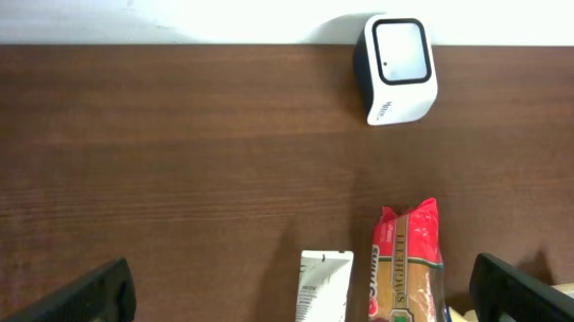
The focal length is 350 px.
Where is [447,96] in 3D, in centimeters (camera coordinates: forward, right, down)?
(51.5, 24.7, -9.9)

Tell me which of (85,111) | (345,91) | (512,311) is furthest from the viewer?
(345,91)

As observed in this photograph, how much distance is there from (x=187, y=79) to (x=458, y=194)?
1.310 feet

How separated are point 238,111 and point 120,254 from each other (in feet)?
0.717

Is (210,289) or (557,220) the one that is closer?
(210,289)

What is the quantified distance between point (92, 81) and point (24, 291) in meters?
0.255

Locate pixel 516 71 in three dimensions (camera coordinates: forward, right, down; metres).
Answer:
(0.554, 0.387, -0.151)

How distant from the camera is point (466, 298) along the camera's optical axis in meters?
0.398

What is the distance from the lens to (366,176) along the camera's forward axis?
44.7 centimetres

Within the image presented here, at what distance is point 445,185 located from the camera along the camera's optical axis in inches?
17.88

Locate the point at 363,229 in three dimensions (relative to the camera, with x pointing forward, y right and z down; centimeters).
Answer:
(41.8, 9.4, 8.3)

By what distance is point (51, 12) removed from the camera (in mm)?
434

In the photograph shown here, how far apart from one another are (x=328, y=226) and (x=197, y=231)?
5.97 inches

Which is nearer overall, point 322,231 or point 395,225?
point 395,225

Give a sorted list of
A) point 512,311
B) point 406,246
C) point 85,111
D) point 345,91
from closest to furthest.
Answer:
point 512,311 < point 406,246 < point 85,111 < point 345,91

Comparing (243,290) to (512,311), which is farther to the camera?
(243,290)

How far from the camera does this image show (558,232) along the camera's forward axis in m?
0.447

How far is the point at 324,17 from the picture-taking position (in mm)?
478

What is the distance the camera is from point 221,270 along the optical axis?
382 millimetres

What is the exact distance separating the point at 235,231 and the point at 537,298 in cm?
35.6

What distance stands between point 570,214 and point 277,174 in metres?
0.414

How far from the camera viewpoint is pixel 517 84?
54.4 centimetres

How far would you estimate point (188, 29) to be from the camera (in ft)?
1.571
